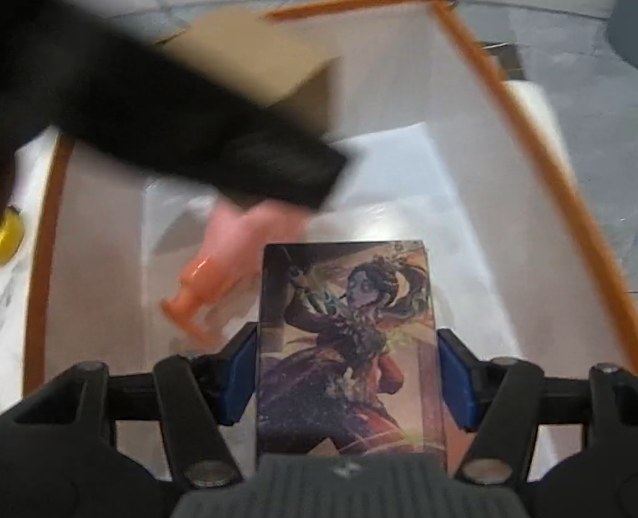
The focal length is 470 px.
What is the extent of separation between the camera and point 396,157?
0.32 m

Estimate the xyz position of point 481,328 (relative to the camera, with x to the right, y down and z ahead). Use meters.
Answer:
(0.091, 0.040, 0.254)

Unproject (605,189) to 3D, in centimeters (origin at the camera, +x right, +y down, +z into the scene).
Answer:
(54.2, -12.5, 76.9)

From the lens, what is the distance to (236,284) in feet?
0.87

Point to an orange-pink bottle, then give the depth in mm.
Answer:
(225, 269), 253 mm

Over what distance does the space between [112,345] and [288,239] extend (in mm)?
115

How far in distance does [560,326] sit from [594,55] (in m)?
1.11

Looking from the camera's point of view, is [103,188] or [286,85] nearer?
[286,85]

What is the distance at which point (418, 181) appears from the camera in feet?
1.00

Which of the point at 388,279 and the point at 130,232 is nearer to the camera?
the point at 388,279

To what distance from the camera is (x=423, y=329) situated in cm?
12.7

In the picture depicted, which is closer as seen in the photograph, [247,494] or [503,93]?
[247,494]

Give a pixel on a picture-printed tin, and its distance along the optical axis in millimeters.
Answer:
[351, 356], 125 millimeters

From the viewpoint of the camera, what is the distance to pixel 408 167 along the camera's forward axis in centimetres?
31.2

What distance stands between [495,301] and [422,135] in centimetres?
13.2

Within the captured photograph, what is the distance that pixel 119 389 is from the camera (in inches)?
3.49

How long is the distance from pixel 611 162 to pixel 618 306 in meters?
0.84

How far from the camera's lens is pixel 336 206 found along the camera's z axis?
302 mm

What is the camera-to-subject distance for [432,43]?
256 millimetres
